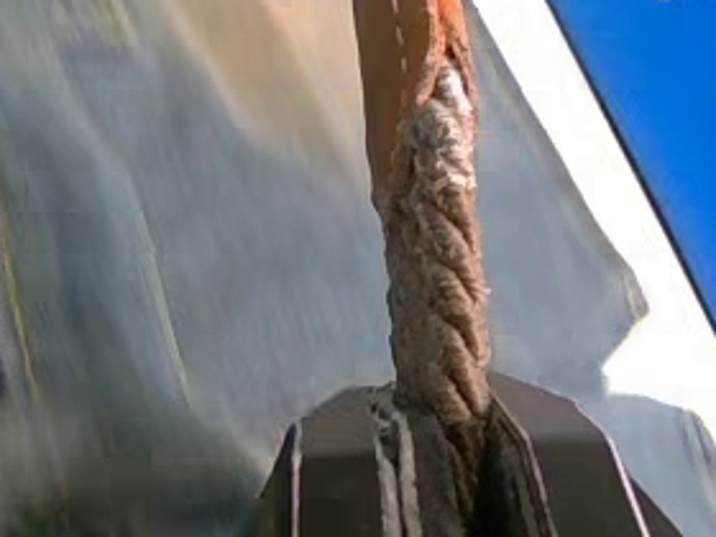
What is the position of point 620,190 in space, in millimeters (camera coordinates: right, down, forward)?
(135, -39, 527)

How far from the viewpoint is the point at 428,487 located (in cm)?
7.2

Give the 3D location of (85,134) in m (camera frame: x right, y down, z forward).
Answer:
(-0.050, -0.024, 0.188)

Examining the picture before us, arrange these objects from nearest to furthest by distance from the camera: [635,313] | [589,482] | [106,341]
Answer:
[589,482] → [106,341] → [635,313]

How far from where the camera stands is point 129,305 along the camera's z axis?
16.8 cm

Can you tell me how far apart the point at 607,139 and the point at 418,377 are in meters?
0.475

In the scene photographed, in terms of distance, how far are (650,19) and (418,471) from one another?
0.496 m

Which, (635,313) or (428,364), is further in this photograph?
(635,313)

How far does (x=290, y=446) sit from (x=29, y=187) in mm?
107

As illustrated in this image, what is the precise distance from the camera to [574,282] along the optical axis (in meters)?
0.402

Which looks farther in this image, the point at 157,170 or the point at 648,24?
the point at 648,24

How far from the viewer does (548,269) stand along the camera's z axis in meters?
0.386

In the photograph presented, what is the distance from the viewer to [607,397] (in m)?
0.366

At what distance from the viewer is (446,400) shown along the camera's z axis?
8.1cm

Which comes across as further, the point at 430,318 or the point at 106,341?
the point at 106,341

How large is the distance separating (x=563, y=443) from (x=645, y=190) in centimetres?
47.3

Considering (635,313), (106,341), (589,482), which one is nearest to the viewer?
(589,482)

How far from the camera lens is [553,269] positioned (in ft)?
1.286

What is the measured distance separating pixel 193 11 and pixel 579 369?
18.8cm

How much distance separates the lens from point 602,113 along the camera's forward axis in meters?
0.539

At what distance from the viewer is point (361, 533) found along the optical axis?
0.213 ft

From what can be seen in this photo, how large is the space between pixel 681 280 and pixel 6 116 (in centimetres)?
40.6

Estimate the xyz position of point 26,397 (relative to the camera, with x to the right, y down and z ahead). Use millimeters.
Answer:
(-46, 18, 140)
